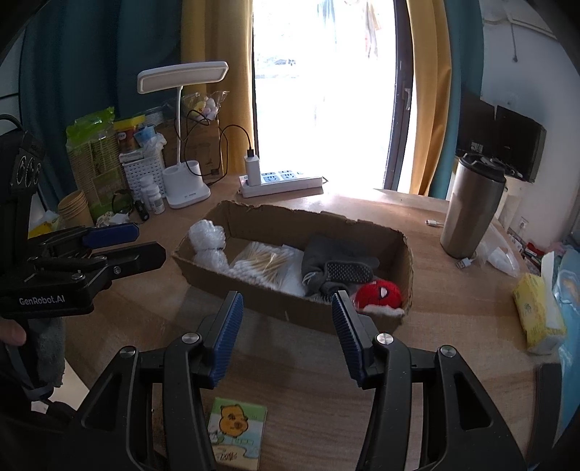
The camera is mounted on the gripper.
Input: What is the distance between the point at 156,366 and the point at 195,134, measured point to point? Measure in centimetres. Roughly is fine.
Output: 55 centimetres.
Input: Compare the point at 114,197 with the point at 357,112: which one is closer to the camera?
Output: The point at 114,197.
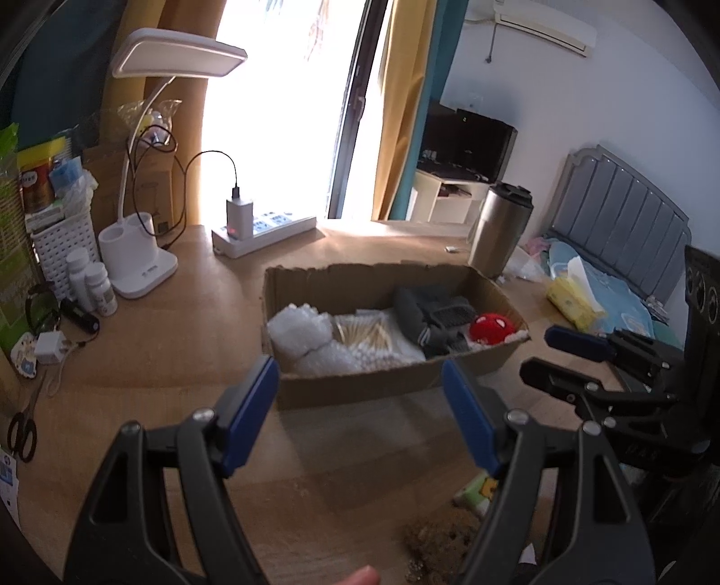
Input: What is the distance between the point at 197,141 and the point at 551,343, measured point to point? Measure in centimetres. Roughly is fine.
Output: 61 centimetres.
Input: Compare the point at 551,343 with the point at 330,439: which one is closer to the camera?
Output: The point at 551,343.
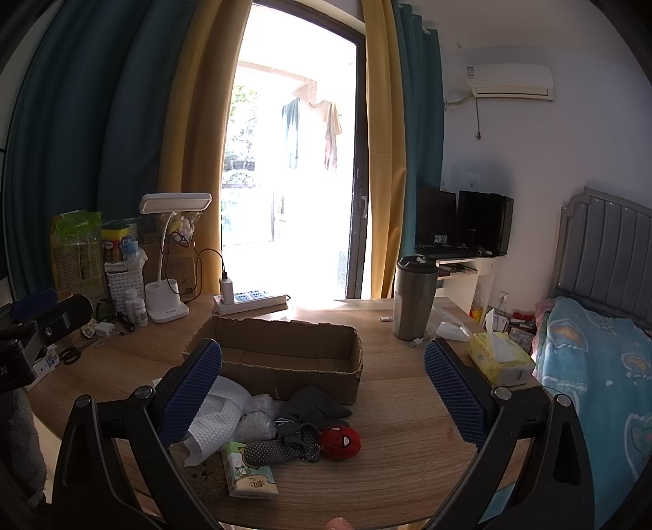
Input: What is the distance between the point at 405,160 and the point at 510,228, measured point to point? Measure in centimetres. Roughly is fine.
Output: 116 centimetres.
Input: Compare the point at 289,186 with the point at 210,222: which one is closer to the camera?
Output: The point at 210,222.
